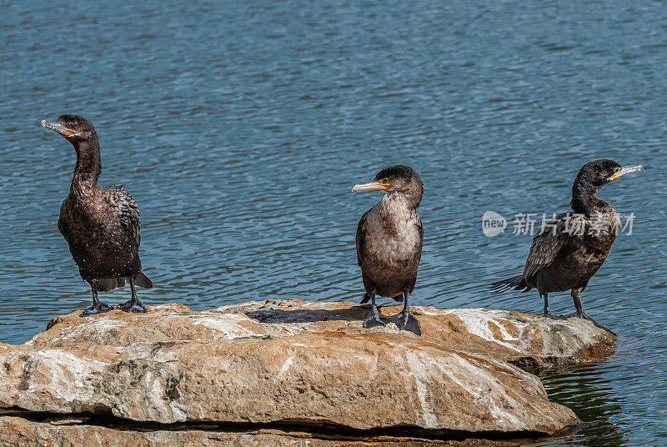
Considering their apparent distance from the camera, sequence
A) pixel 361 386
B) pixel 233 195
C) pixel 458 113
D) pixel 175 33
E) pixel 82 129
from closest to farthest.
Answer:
pixel 361 386 → pixel 82 129 → pixel 233 195 → pixel 458 113 → pixel 175 33

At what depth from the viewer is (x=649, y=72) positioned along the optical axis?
3650 cm

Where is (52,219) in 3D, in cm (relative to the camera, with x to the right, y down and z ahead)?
(-388, -5, 2645)

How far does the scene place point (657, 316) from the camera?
1852cm

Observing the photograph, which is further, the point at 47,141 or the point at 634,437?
the point at 47,141

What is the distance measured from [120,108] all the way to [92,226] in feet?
69.0

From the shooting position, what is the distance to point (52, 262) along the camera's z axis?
2342cm

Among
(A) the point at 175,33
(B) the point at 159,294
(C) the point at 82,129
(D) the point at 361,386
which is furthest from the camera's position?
(A) the point at 175,33

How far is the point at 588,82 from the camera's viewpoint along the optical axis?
36562 millimetres

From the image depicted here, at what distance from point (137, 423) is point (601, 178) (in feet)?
23.0

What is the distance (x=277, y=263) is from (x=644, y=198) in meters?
5.93

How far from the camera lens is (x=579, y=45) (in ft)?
135

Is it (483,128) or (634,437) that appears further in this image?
(483,128)

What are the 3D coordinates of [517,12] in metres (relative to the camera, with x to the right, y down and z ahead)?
(4.61, -5.28, 47.91)

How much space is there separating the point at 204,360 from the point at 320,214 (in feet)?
46.0

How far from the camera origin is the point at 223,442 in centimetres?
1160

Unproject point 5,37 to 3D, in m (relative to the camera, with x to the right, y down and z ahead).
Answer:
(-8.50, -4.83, 49.50)

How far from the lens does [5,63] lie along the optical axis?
44562 millimetres

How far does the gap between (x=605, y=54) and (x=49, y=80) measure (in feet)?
39.0

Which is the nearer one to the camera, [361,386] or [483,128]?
[361,386]

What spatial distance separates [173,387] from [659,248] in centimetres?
1170

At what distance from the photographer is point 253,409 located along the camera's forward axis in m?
11.6

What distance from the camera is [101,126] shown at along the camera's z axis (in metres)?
34.9
